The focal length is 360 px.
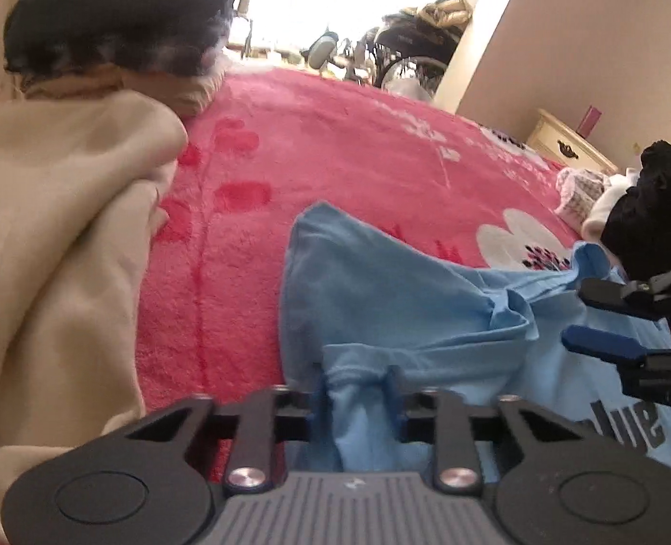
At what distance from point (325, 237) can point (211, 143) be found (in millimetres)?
190

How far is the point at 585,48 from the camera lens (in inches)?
49.48

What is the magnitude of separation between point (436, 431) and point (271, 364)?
95mm

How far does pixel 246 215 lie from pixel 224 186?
0.040m

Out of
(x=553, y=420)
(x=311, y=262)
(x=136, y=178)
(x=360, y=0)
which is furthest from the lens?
(x=360, y=0)

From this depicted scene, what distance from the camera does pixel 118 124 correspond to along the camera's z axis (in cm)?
16.1

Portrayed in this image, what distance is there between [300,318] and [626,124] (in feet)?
6.581

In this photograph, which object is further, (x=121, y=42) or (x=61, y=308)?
(x=121, y=42)

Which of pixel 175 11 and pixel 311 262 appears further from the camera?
pixel 175 11

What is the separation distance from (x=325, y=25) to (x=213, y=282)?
3.063m

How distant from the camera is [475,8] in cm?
138.1

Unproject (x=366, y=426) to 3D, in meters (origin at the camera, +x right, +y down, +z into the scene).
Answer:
(0.012, 0.060, 0.133)

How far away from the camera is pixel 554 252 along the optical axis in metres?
0.360

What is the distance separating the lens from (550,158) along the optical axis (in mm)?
1374

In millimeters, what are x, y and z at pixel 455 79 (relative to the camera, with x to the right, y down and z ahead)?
(575, -964, 1538)

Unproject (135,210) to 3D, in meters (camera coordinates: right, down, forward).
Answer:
(-0.080, -0.025, 0.127)

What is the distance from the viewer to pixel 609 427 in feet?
0.578

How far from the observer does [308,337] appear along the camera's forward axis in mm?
157

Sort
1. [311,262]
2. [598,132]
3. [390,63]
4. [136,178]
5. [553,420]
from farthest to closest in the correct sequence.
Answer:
[390,63] → [598,132] → [311,262] → [136,178] → [553,420]

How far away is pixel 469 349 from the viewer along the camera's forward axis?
165mm

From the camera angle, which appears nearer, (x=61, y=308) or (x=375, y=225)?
(x=61, y=308)

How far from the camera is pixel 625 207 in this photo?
387 millimetres

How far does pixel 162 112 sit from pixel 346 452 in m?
0.201
